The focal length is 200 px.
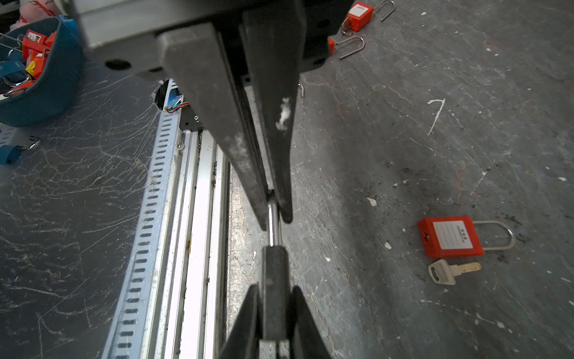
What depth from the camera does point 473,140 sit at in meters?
0.27

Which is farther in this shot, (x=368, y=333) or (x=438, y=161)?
(x=438, y=161)

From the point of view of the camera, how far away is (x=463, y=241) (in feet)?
0.69

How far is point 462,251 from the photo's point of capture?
0.21 m

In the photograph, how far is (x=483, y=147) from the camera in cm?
26.6

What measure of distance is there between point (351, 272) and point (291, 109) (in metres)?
0.21

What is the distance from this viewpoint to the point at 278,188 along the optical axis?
0.09m

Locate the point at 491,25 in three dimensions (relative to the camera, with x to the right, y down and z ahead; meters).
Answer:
(0.372, -0.245, 0.346)

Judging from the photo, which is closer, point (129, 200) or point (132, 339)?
point (132, 339)

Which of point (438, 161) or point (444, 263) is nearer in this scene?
point (444, 263)

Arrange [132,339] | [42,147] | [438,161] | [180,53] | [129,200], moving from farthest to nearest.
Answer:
[42,147] → [129,200] → [438,161] → [132,339] → [180,53]

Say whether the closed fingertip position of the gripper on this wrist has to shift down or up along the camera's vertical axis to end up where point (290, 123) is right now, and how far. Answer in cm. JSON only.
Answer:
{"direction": "up", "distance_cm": 7.1}

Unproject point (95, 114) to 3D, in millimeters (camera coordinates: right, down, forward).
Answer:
(-362, -123, 409)

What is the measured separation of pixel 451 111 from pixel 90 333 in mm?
556

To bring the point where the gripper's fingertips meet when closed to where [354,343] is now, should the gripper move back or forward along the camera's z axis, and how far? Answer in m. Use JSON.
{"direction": "forward", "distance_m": 0.113}

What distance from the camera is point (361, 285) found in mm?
226

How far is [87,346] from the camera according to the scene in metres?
0.24

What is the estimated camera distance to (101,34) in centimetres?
6.3

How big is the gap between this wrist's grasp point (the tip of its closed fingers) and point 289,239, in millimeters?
166

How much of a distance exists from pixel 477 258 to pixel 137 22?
0.33 meters

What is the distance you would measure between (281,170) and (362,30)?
43.9cm

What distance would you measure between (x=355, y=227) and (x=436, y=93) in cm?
24.1

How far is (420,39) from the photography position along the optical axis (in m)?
0.36

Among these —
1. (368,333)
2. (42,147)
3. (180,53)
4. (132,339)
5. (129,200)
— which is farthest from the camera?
(42,147)

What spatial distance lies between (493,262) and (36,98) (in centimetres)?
74.1

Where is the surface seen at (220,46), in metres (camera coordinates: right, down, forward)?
(-0.018, -0.042, 0.068)

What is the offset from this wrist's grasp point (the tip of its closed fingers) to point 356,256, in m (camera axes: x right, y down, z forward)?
(0.098, 0.036, 0.144)
